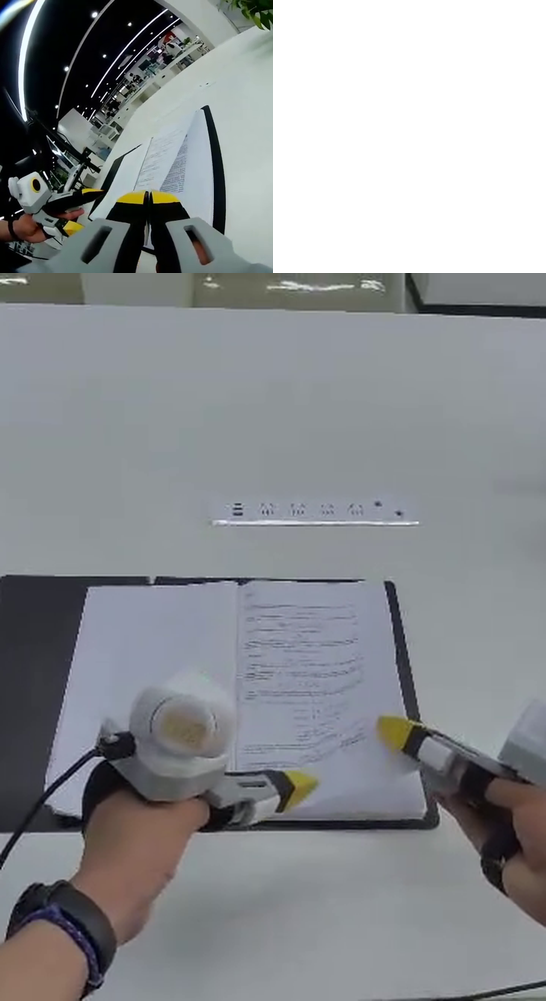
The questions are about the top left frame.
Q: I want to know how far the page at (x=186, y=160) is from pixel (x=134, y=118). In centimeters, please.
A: about 78.1cm
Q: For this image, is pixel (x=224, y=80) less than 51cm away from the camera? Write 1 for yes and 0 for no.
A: 1
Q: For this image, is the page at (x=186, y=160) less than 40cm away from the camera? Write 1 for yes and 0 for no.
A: 1
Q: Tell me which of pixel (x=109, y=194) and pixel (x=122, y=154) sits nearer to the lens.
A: pixel (x=109, y=194)
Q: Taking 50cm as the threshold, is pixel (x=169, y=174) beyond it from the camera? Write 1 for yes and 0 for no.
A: 0
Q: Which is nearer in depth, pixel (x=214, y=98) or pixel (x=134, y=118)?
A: pixel (x=214, y=98)
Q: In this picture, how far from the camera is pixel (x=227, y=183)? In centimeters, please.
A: about 11.4cm
